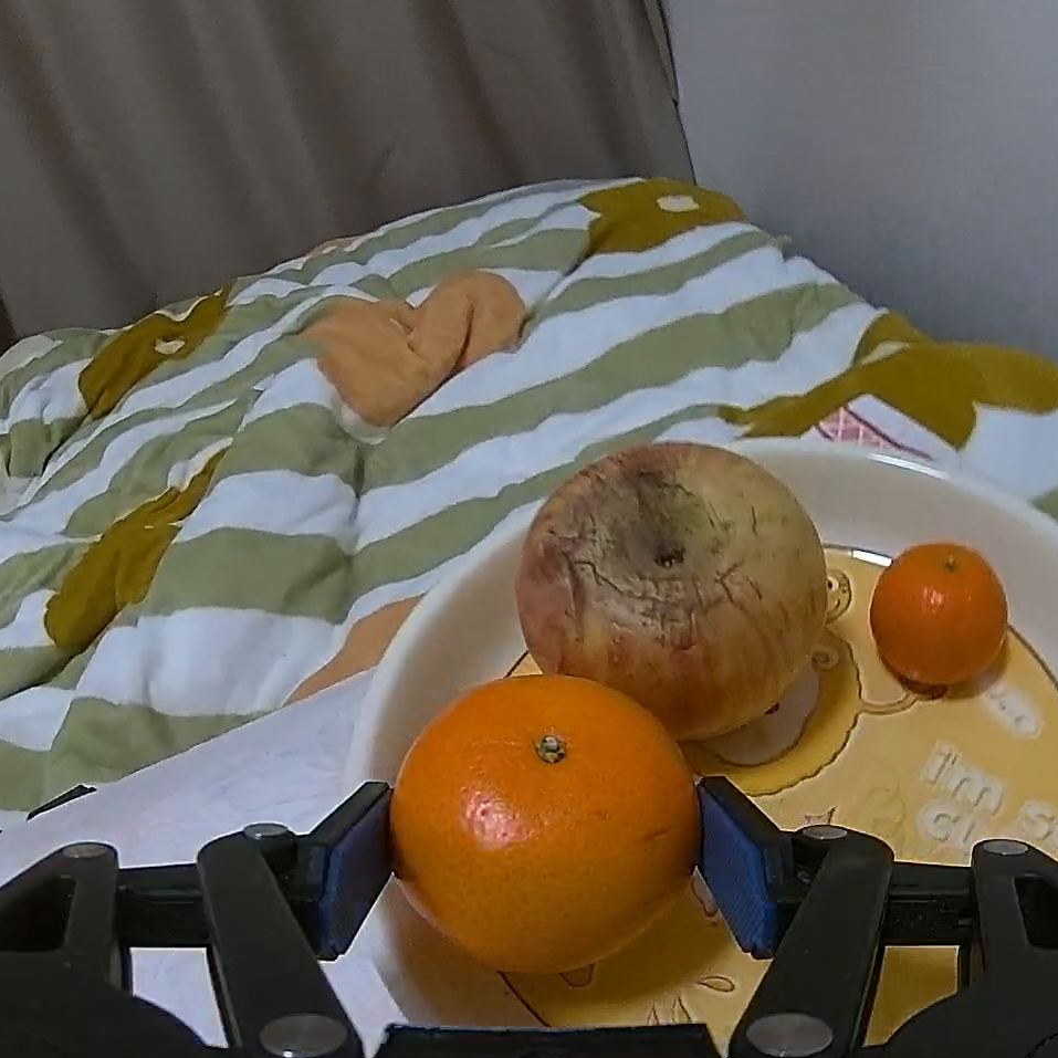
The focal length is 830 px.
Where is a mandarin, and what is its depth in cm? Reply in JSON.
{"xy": [544, 816], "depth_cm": 12.7}
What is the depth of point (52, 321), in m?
1.082
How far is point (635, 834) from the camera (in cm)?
12.9
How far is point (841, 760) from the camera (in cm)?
19.7
